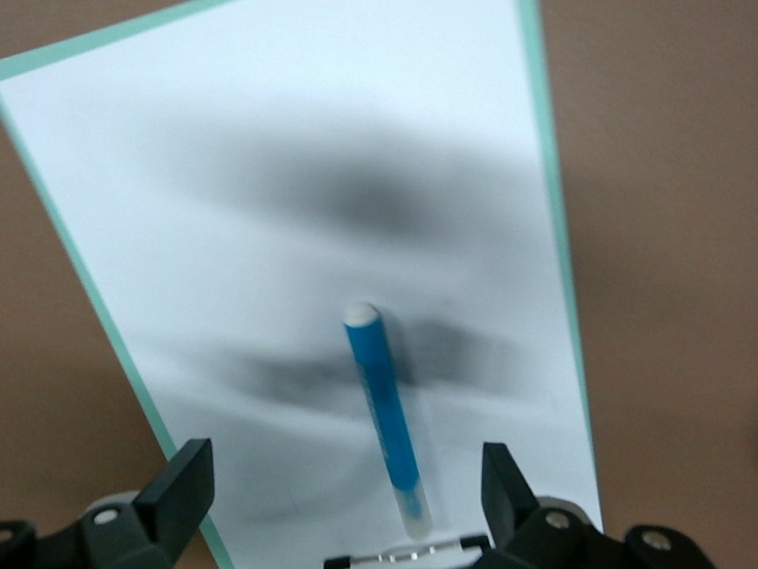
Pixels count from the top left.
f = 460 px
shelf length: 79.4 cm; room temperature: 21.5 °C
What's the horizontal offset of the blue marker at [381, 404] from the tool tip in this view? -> Right 11 mm.
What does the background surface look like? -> It is a plain brown surface.
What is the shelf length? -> The shelf length is 79.4 cm.
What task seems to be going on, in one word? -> Grasping
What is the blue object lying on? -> The blue object is lying on a white sheet with a green edge.
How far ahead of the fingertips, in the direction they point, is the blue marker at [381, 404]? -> 57 mm.
